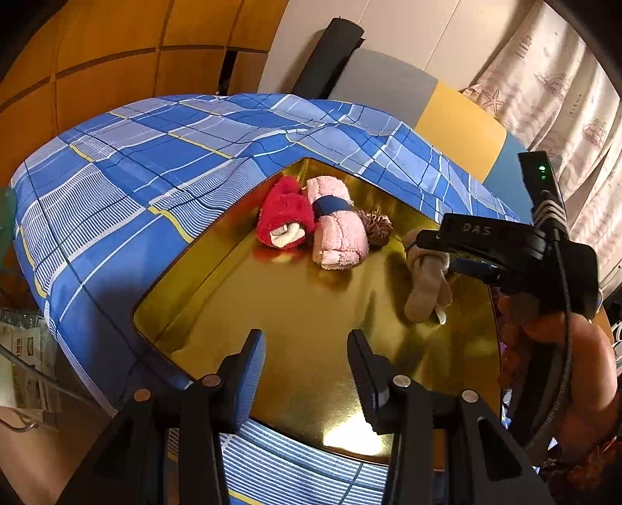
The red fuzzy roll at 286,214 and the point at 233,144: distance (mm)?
225

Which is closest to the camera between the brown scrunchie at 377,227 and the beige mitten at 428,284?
beige mitten

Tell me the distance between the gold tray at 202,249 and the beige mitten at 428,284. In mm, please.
208

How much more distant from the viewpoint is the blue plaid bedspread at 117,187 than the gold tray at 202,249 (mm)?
60

